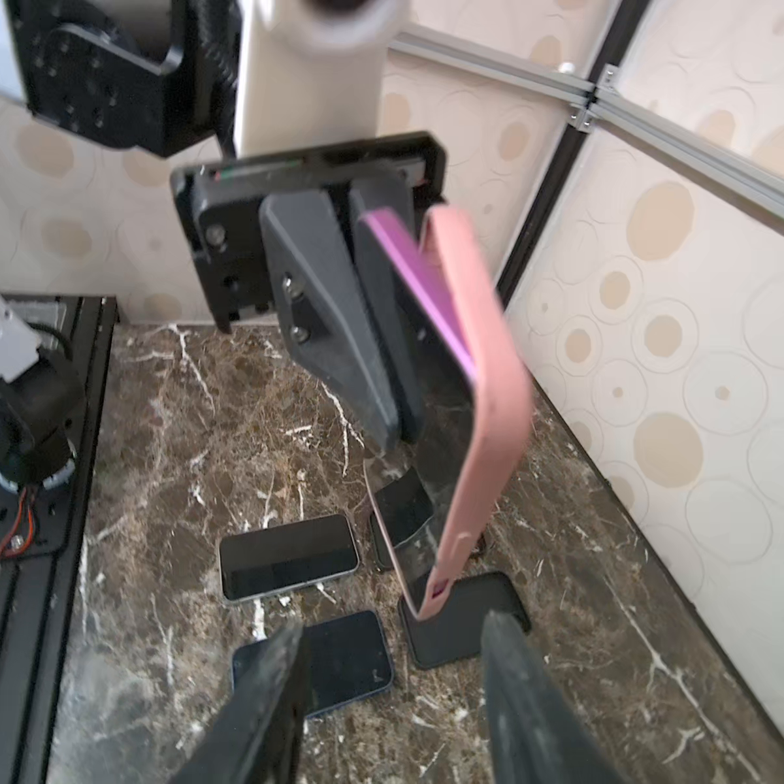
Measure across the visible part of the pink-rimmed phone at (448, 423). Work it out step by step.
Real size ~ 10.1 cm
Edge pixels: (447, 206), (450, 590)
Size in pixels = sqrt((450 - 447)**2 + (590 - 206)**2) = 384 px
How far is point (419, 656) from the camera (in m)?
0.457
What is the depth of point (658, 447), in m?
0.667
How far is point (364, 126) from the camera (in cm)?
16.0
